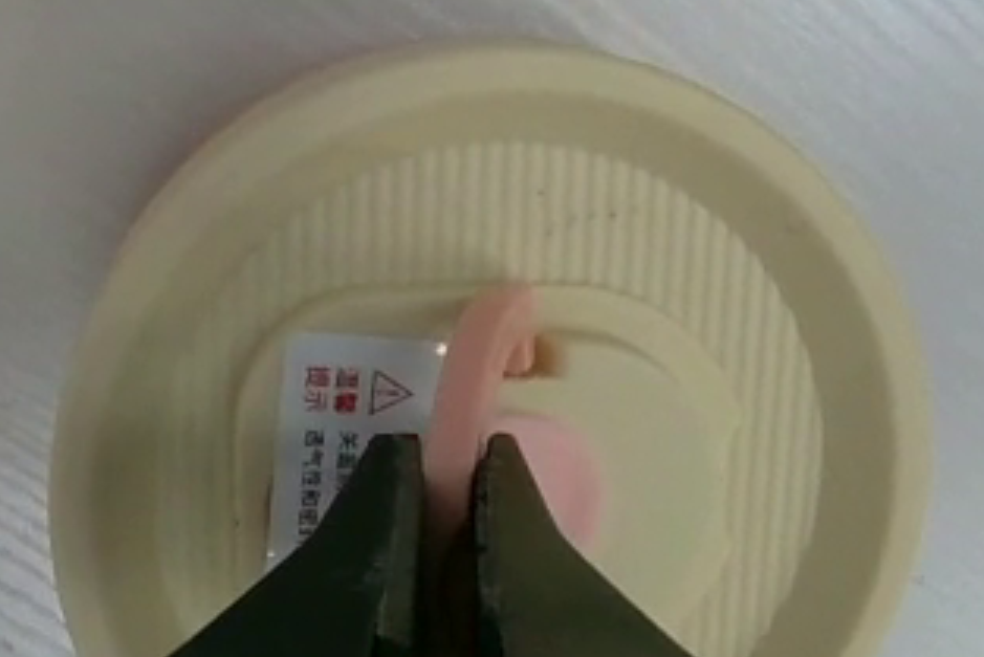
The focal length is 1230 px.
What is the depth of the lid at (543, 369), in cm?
16.0
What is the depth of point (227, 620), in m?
0.09
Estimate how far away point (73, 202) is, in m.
0.20
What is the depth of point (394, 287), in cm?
15.6
